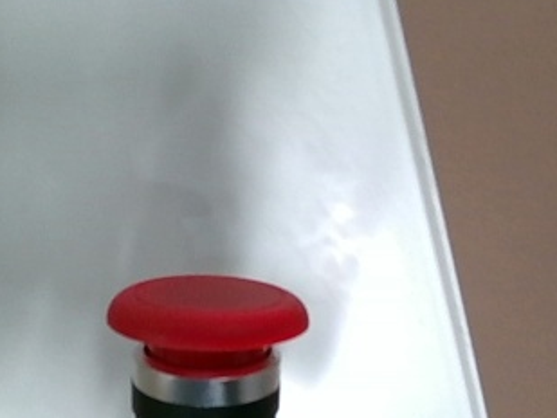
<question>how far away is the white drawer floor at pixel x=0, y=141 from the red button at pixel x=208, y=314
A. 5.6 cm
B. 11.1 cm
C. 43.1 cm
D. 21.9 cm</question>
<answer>B</answer>
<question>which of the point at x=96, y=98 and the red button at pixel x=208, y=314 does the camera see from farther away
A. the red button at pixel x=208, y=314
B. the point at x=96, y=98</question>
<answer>B</answer>
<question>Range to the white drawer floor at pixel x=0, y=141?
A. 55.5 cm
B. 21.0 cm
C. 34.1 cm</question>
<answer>B</answer>
